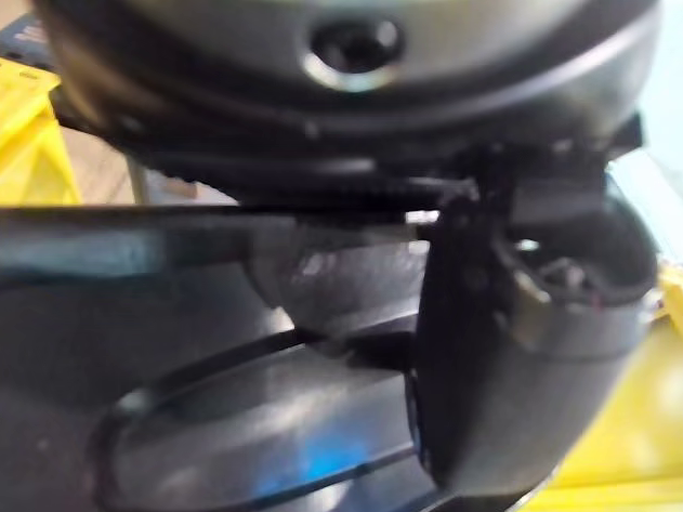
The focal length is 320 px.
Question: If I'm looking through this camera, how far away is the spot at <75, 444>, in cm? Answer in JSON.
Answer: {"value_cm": 6.8}

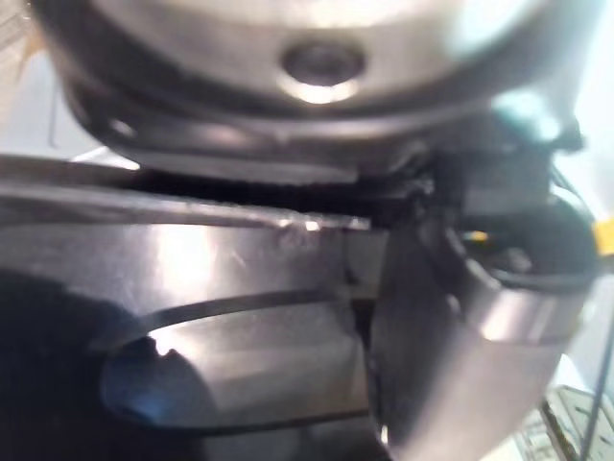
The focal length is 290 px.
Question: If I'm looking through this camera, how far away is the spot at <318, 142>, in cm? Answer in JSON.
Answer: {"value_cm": 4.5}

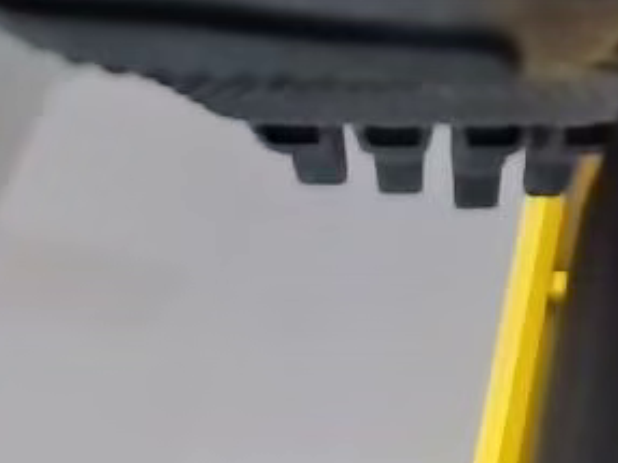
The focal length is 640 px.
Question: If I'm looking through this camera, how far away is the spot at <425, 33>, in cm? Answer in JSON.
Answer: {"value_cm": 5.6}

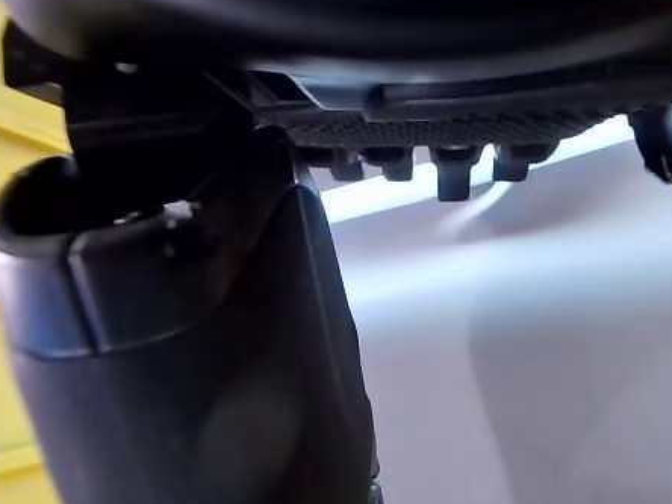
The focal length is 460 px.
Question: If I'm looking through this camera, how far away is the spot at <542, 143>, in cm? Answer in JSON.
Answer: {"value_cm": 9.1}

